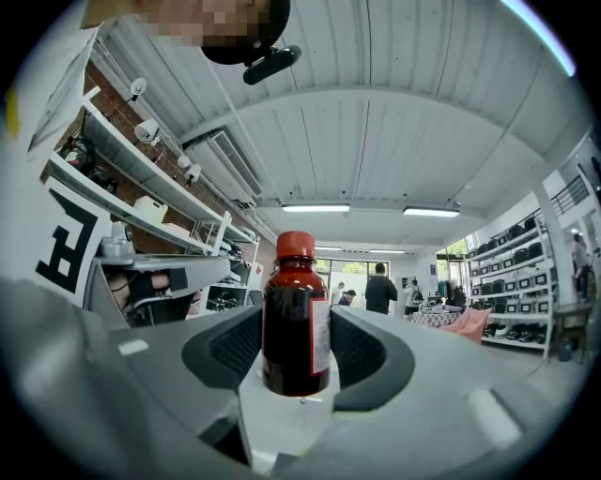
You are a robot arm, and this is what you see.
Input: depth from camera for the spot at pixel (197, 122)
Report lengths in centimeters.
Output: 133.5 cm
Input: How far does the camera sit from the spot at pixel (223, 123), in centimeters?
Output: 121.9 cm
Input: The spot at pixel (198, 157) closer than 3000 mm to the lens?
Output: yes
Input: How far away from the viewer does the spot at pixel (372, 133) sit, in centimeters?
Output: 135.1 cm
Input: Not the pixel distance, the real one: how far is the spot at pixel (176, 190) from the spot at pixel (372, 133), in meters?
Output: 2.230 m
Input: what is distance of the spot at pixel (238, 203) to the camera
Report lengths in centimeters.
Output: 270.7 cm
